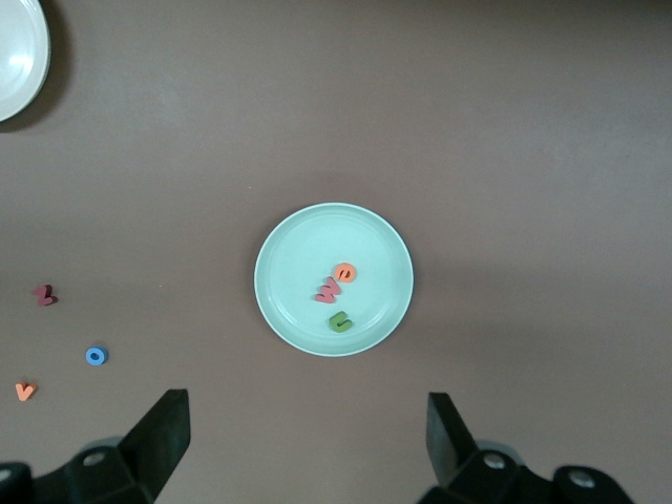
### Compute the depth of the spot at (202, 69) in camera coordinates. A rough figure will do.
48 centimetres

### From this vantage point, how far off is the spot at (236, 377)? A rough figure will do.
56 centimetres

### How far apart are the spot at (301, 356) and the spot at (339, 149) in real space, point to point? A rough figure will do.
28 centimetres

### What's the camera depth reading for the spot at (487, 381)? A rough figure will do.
57 centimetres

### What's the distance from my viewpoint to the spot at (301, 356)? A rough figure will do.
56 centimetres

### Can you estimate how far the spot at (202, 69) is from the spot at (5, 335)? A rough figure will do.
44 centimetres

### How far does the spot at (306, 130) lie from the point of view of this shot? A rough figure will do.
50 centimetres

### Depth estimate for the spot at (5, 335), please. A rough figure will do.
54 centimetres

